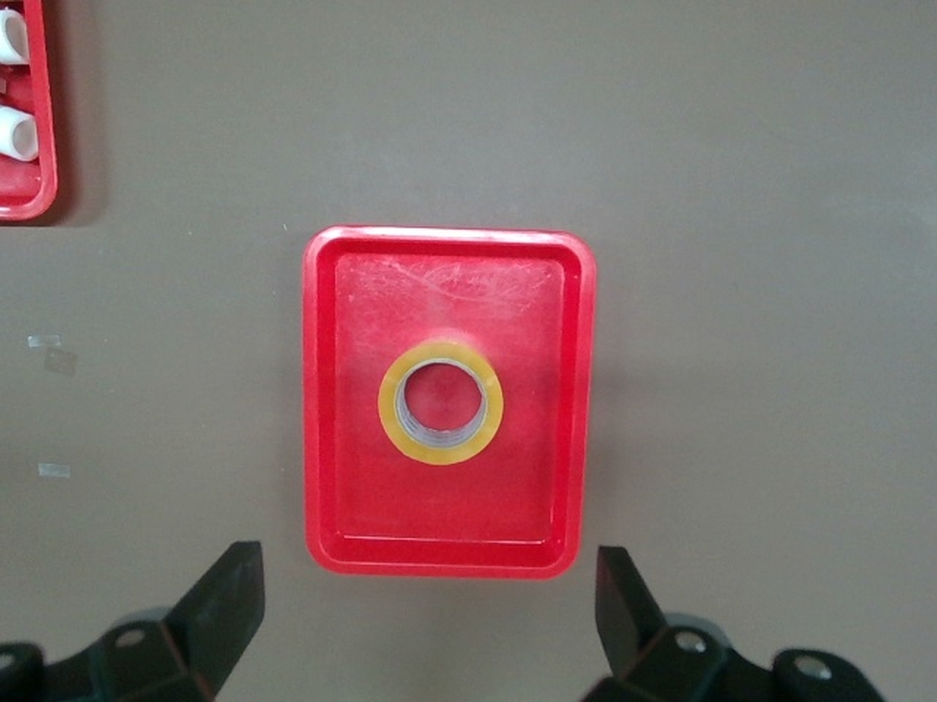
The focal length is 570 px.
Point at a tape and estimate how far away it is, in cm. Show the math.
Position in the image: (391, 413)
Edges: (413, 347), (468, 458)
Apparent size = sqrt((468 - 413)**2 + (458 - 347)**2) = 124 px
Actual size ~ 11.2 cm
Distance from the camera = focal length * actual size / apparent size = 570 * 11.2 / 124 = 51.5 cm
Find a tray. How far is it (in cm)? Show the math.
Position in the image: (352, 496)
Edges: (443, 575), (450, 230)
Apparent size = sqrt((450 - 443)**2 + (575 - 230)**2) = 345 px
Actual size ~ 33.0 cm
Distance from the camera = focal length * actual size / apparent size = 570 * 33.0 / 345 = 54.5 cm
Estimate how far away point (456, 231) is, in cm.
51.4
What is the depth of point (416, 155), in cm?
52.4
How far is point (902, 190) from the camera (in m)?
0.53
